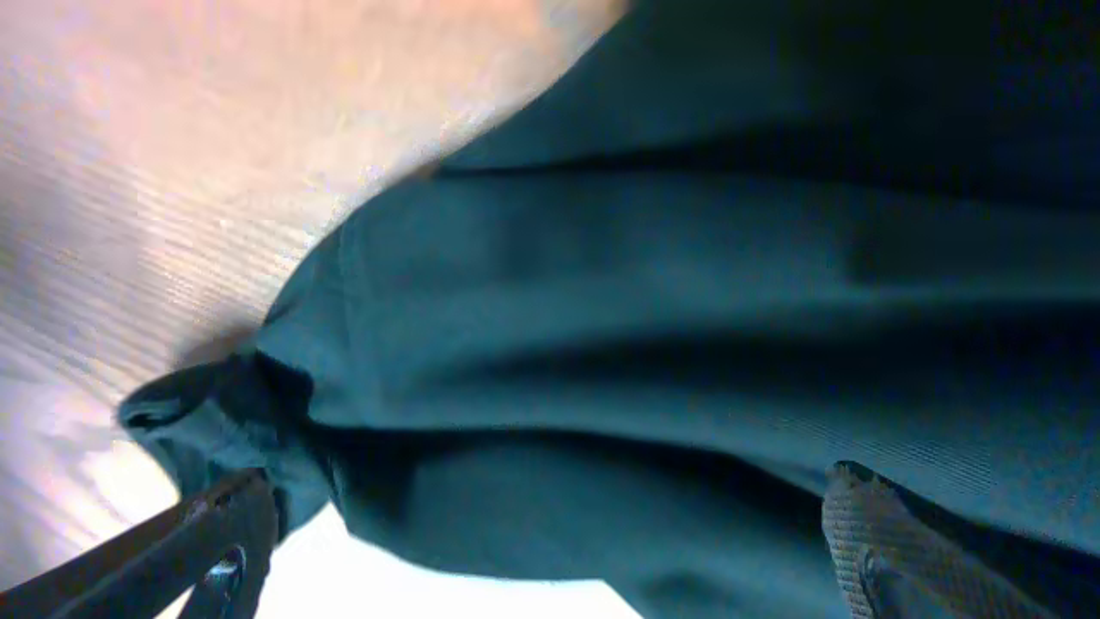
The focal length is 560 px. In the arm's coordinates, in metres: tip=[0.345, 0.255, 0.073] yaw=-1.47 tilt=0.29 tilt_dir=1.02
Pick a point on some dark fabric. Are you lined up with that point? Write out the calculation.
Dark fabric: at (690, 294)
Going straight down, the gripper lands at: (601, 371)
Error right in the image: about 0.023 m
Error up in the image: about 0.024 m
Image right, in the arm's axes = (cos(yaw), sin(yaw)) = (cos(-1.47), sin(-1.47)) = (0.101, -0.995)
Image up, in the arm's axes = (-sin(yaw), cos(yaw)) = (0.995, 0.101)
Move = error right * image right + error up * image up = 0.023 * (0.101, -0.995) + 0.024 * (0.995, 0.101) = (0.026, -0.020) m
New position = tip + move = (0.345, 0.255) + (0.026, -0.020) = (0.371, 0.235) m
Length of the move = sqrt(0.026^2 + (-0.020)^2) = 0.033 m
Lined up (within 0.02 m)? 0.033 >= 0.02, so no
